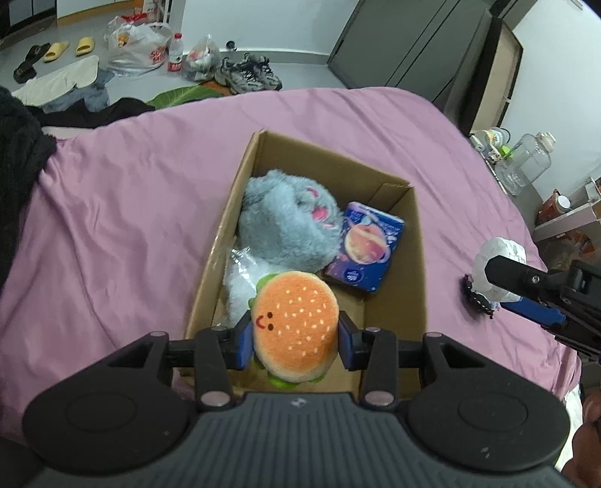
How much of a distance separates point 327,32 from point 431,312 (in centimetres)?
152.6

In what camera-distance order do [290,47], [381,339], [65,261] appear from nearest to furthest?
[381,339] < [65,261] < [290,47]

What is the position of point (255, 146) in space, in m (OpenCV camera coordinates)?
(-0.034, -0.084, 0.211)

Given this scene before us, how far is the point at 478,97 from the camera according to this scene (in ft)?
1.88

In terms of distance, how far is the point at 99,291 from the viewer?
0.631 feet

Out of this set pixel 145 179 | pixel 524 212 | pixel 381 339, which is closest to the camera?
pixel 381 339

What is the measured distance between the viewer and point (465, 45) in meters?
0.74

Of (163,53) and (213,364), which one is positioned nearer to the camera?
(213,364)

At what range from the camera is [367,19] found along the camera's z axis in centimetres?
104.5

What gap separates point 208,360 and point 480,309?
0.37 m

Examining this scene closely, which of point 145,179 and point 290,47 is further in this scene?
point 290,47

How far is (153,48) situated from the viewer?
82.9 centimetres

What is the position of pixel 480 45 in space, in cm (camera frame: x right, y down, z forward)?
(48.8, -55.0, 47.1)

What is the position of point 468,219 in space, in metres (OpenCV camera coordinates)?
(0.286, -0.054, 0.404)

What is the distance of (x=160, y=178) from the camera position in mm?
261

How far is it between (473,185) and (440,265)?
0.26 metres

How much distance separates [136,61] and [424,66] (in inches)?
48.80

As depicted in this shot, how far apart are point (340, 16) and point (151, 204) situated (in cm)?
150.4

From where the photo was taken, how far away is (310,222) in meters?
0.21

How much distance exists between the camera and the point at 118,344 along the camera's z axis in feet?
0.59

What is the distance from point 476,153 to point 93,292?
2.357 ft

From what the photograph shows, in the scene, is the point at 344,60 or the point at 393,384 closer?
the point at 393,384

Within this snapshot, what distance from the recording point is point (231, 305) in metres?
0.20
